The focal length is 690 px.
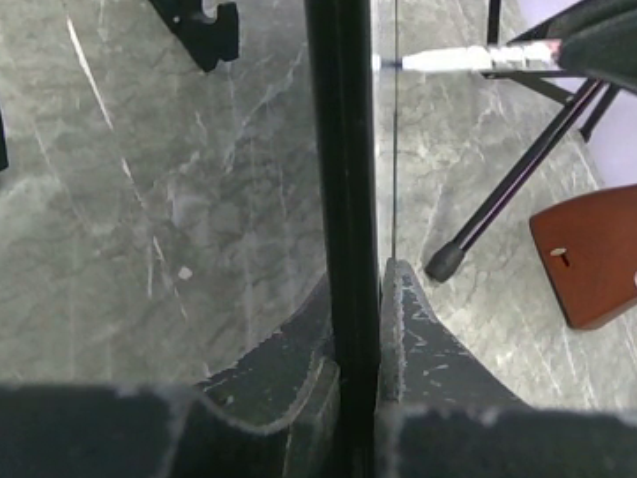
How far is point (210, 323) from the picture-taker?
13.24 inches

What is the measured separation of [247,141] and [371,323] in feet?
1.026

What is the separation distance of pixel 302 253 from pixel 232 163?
6.3cm

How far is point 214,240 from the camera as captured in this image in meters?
0.354

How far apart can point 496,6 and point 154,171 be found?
401 millimetres

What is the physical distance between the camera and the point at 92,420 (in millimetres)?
35

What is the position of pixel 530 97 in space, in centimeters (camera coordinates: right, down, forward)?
(22.4, -15.0, 70.7)

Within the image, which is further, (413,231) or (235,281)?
(413,231)

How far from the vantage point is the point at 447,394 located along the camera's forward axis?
7.9 cm

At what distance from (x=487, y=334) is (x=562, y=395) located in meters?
0.094

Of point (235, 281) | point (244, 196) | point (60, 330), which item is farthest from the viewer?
point (244, 196)

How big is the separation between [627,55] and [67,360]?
25.7 centimetres

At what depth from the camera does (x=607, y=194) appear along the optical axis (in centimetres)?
55.2

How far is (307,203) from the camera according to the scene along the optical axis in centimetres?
41.1

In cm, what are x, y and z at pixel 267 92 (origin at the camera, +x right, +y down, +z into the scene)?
(-3.1, -8.9, 42.2)

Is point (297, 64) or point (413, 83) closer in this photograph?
point (297, 64)

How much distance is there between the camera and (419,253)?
0.467 metres

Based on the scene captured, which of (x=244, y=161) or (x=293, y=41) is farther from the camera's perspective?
(x=293, y=41)

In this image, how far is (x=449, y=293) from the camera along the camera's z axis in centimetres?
47.5

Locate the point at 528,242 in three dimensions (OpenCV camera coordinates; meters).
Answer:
(0.182, 0.003, 0.584)

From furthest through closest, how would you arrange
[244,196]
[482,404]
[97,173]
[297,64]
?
[297,64], [244,196], [97,173], [482,404]

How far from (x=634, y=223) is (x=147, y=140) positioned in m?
0.390

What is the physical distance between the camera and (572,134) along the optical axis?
2.472 ft
